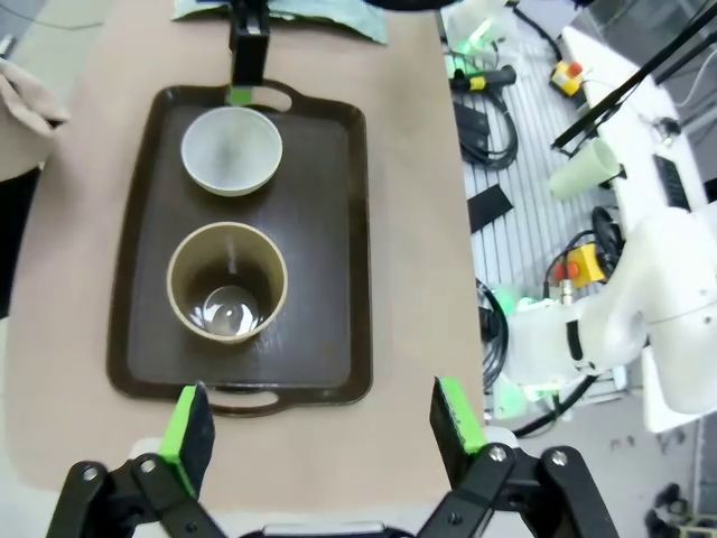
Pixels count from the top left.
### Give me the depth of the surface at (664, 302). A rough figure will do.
The surface at (664, 302) sits about 0.36 m away.

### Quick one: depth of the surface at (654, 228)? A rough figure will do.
Looks like 0.37 m.

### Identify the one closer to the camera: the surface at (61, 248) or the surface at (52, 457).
Looks like the surface at (52, 457).

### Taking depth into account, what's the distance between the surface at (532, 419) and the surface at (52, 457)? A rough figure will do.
It's about 0.72 m.

